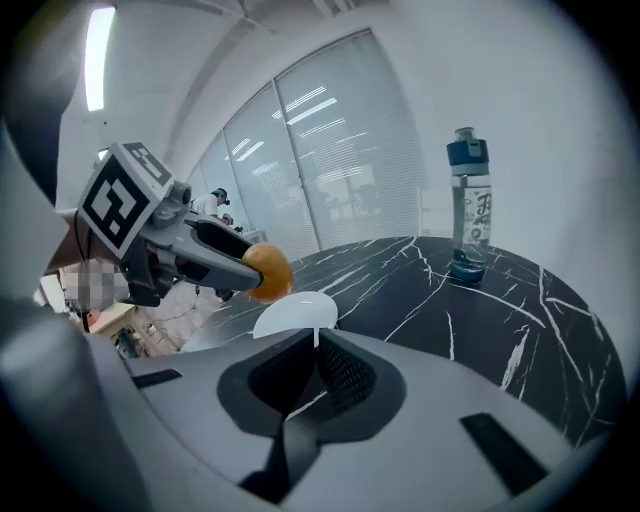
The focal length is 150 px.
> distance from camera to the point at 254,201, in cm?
Around 187 centimeters.
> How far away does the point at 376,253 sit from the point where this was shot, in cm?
The point at 376,253 sits about 43 centimeters away.
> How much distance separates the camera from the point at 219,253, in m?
The camera is 0.13 meters from the point at 219,253.
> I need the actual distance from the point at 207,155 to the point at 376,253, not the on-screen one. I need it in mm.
I get 3103 millimeters.
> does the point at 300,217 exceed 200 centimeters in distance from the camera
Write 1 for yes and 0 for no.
0
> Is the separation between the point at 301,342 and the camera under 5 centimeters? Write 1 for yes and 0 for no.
0
